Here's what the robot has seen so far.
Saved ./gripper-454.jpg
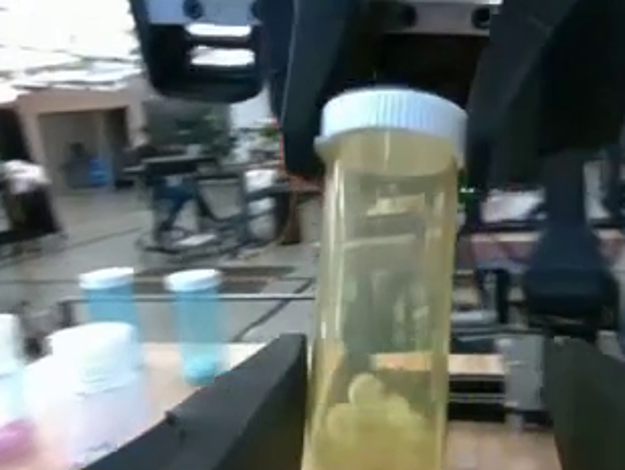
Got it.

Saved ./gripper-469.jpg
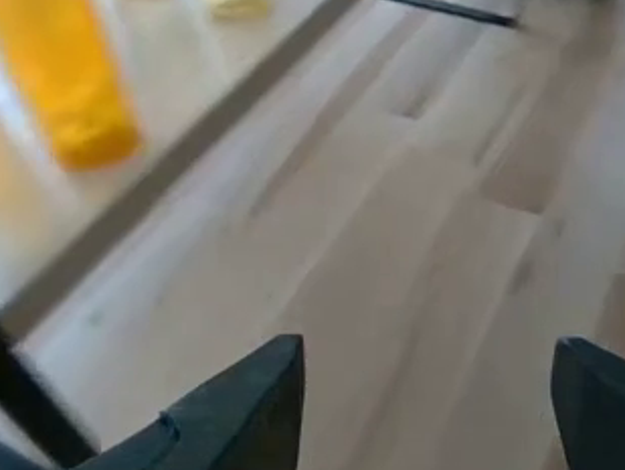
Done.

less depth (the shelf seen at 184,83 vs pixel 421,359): the shelf seen at 184,83
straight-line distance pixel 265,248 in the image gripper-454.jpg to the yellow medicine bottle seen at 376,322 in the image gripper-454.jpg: 576.5 centimetres
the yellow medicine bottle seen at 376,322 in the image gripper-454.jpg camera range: 10.1 centimetres
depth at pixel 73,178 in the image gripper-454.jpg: 555.1 centimetres
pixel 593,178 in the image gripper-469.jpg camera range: 35.5 centimetres
